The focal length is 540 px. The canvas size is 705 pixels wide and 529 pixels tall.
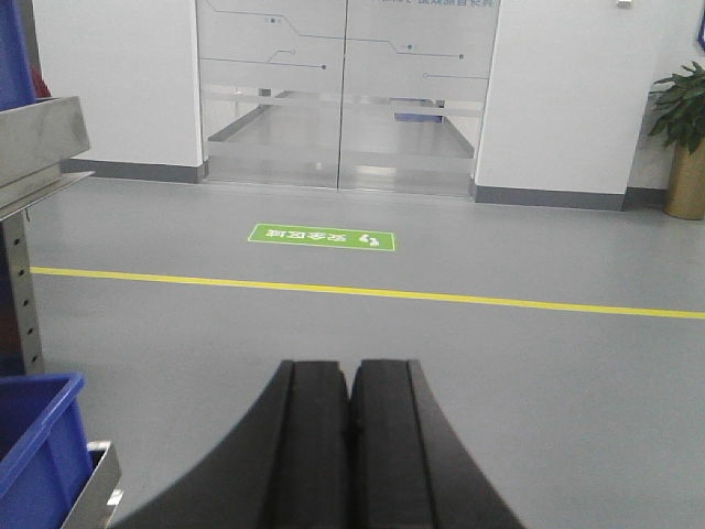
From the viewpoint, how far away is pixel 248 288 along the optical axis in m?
2.259

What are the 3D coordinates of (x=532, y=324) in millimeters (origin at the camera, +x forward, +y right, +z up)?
(2086, 736, -327)

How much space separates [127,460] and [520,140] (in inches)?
117.97

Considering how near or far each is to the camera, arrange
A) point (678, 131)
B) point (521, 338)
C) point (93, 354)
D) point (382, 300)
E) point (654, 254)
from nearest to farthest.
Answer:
point (93, 354) → point (521, 338) → point (382, 300) → point (654, 254) → point (678, 131)

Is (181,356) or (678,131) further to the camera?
(678,131)

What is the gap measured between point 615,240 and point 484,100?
1170 mm

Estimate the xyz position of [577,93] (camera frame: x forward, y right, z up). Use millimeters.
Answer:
(3398, 1477, 916)

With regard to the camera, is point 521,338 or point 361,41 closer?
point 521,338

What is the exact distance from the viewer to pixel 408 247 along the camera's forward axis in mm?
2777

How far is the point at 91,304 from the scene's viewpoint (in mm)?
2052

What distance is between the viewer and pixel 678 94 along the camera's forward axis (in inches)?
130.24

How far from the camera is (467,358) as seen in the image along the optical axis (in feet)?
6.051

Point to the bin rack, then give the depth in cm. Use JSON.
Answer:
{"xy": [39, 132], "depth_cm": 64.6}

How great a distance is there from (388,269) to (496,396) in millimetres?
949

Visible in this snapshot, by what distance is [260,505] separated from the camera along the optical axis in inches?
3.11

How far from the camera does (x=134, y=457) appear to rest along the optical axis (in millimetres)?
1347

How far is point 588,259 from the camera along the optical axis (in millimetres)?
2754

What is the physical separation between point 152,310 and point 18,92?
148.7cm
